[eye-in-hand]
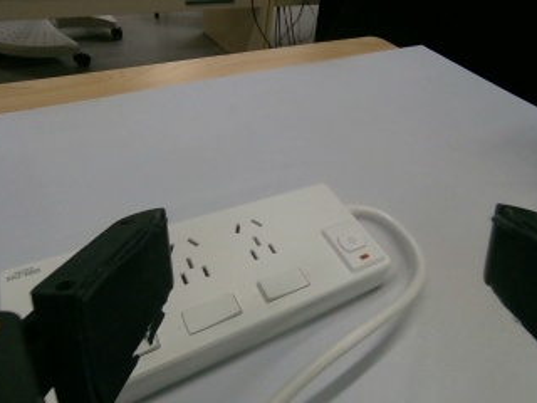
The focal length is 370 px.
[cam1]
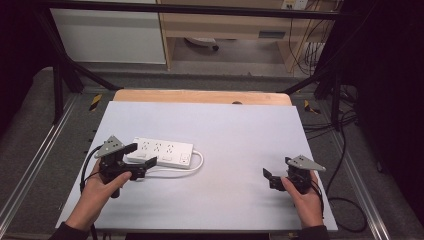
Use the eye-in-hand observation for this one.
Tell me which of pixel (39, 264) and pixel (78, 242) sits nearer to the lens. pixel (39, 264)
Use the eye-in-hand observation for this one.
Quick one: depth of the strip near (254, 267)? 0.221 meters
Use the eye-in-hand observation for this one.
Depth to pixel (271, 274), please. 0.219 meters
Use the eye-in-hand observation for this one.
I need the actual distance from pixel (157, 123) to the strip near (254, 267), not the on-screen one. 0.206 meters
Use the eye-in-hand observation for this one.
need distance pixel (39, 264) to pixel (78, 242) 0.044 meters
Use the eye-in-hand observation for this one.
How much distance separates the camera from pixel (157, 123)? 0.360 meters
